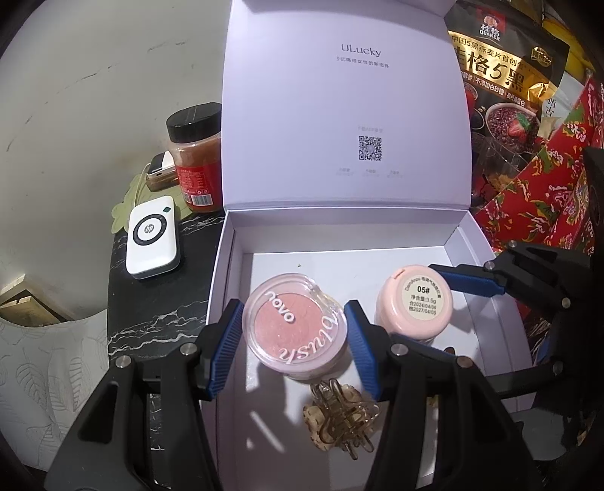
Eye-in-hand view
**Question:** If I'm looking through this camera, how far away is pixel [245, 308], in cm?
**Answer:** 11.7 centimeters

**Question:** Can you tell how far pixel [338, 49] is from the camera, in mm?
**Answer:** 137 millimeters

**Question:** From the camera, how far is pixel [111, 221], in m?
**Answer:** 0.332 meters

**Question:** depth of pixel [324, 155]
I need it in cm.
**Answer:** 16.1 centimeters

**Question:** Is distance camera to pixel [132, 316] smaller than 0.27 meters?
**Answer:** yes

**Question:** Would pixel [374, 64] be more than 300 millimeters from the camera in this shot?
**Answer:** no

